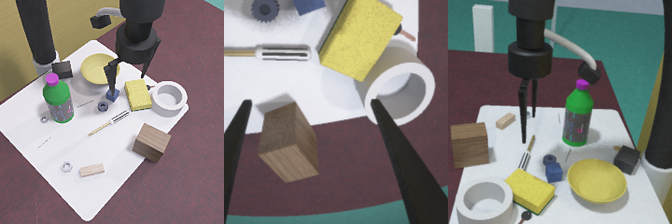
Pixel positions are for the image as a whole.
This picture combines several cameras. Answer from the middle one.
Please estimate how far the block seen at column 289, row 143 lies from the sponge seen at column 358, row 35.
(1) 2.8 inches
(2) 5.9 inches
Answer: (2)
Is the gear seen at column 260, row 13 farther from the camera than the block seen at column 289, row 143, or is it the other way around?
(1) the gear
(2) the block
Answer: (2)
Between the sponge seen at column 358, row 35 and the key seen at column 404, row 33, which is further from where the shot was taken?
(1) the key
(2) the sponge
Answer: (1)
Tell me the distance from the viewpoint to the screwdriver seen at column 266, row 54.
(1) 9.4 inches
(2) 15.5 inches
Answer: (1)
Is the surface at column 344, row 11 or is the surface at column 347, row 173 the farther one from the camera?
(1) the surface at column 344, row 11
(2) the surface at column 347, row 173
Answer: (2)
